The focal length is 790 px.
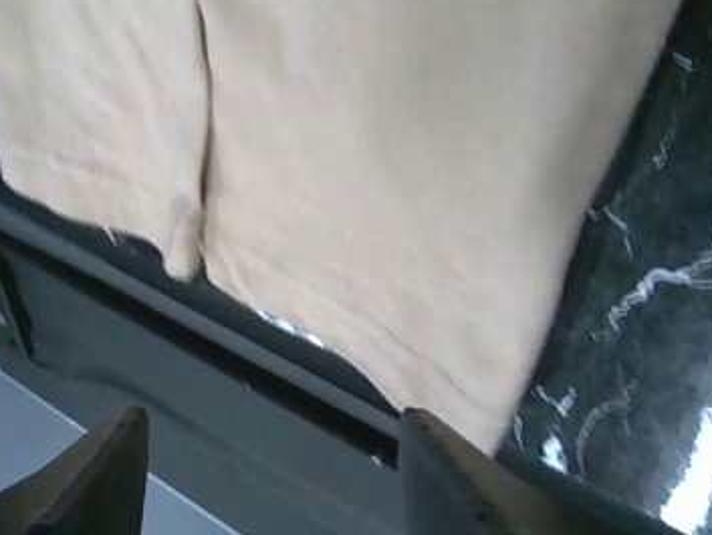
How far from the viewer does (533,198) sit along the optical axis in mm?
195

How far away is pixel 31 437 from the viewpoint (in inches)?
20.25

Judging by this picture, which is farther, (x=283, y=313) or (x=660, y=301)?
(x=283, y=313)

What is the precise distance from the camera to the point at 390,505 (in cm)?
30.3

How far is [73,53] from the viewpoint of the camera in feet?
0.85

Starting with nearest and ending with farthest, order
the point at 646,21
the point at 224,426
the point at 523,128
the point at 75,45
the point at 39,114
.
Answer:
the point at 646,21
the point at 523,128
the point at 75,45
the point at 39,114
the point at 224,426

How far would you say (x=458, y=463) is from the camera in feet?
0.37

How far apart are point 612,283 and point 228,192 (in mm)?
124

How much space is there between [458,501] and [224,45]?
0.16 meters

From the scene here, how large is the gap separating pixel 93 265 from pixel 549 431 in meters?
0.21

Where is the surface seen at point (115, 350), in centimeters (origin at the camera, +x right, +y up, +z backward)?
(-11.5, -4.0, -36.8)

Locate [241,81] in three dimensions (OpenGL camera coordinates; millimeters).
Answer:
(-34, 53, -230)

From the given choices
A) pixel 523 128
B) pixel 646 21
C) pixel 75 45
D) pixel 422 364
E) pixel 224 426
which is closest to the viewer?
pixel 646 21

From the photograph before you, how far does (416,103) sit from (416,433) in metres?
0.10

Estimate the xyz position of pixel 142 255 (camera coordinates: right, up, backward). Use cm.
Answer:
(-8.6, 0.5, -31.3)

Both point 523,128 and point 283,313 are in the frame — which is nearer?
point 523,128

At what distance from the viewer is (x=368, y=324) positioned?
0.813ft

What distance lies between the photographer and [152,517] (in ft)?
1.52

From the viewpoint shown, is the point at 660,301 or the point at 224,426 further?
the point at 224,426

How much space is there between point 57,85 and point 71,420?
24.6 cm

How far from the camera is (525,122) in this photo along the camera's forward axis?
0.609 ft

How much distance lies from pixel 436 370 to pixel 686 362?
0.07m

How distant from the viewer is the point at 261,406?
0.32m
